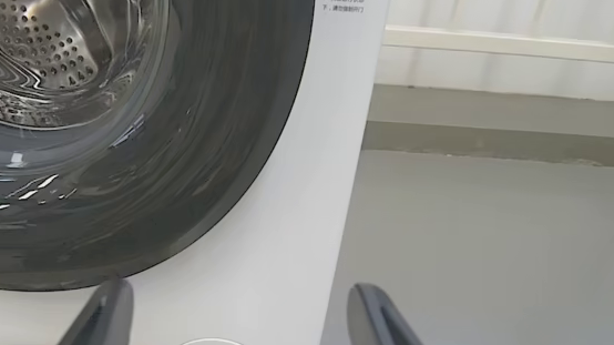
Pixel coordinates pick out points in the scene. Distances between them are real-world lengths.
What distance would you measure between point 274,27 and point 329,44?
0.210 feet

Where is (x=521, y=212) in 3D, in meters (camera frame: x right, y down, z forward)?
(0.398, 0.078, 1.108)

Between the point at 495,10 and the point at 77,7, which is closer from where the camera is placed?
the point at 77,7

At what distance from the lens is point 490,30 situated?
133.9cm

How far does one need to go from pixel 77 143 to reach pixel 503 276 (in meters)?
0.71

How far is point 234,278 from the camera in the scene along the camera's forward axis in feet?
1.60

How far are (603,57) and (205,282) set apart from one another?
3.871ft

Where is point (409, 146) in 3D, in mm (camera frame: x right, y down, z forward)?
(225, -55, 1294)

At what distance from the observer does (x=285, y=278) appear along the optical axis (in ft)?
1.62

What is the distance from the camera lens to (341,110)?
41.8cm

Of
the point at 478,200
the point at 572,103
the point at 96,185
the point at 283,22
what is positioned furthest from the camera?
the point at 572,103

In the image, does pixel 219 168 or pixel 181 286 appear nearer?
pixel 219 168

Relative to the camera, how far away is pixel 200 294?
1.622ft

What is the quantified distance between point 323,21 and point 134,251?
220mm

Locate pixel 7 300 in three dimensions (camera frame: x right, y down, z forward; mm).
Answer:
(-283, 121, 481)

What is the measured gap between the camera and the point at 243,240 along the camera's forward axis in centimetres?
46.8

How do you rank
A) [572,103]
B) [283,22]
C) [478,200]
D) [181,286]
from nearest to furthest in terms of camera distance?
[283,22] → [181,286] → [478,200] → [572,103]

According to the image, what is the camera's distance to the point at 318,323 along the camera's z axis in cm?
52.1

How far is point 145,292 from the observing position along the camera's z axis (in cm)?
48.7

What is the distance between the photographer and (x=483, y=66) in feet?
4.78

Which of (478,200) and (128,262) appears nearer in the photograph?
(128,262)

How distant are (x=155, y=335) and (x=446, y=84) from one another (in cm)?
113.2

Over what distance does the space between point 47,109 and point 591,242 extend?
3.105 feet
